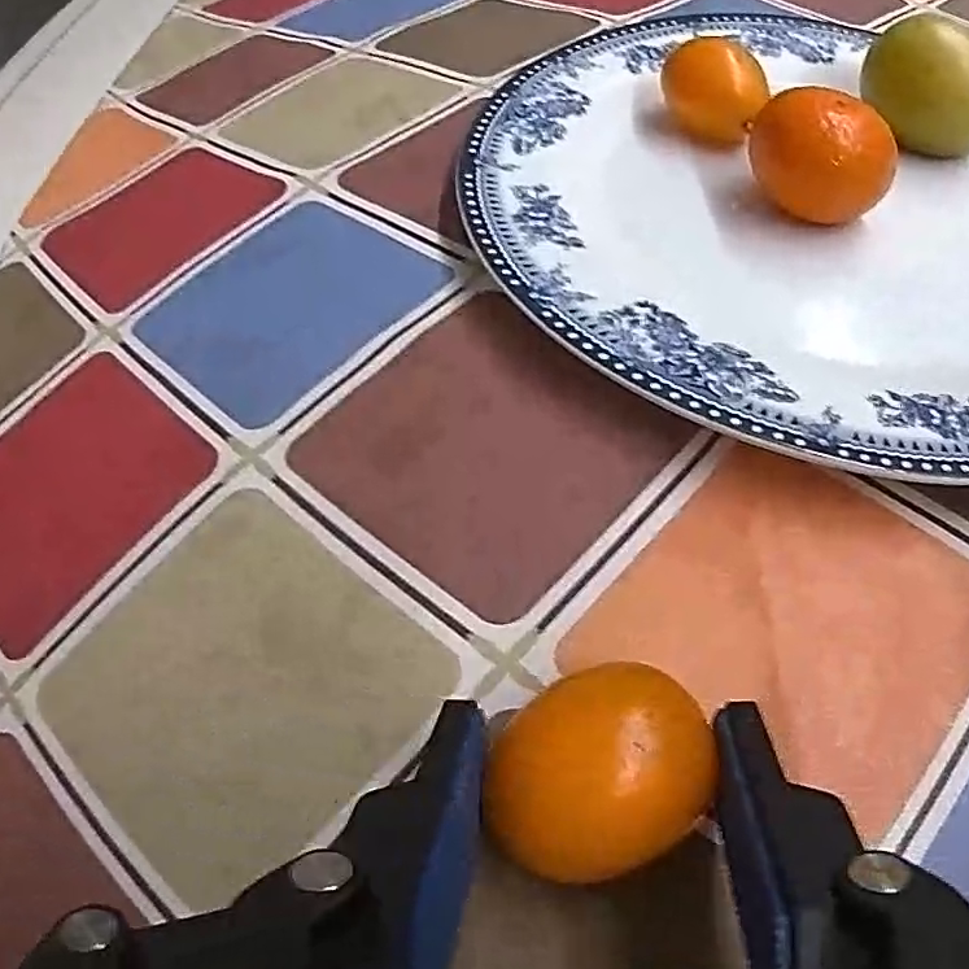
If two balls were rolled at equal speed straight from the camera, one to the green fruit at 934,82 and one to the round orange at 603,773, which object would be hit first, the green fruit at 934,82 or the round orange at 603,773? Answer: the round orange
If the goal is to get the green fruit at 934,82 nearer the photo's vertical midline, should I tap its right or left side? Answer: right
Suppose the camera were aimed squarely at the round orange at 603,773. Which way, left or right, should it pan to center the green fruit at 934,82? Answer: right
